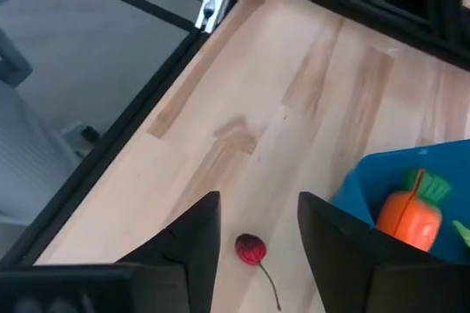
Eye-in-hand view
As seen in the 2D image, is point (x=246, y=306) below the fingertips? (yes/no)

Yes

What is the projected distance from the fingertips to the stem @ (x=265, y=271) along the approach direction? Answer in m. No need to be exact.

0.07 m

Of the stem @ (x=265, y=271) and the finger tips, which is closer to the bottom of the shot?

The stem @ (x=265, y=271)

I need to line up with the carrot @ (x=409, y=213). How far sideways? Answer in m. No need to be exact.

Right: 0.11 m

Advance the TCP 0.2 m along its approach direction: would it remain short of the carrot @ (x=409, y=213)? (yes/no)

No

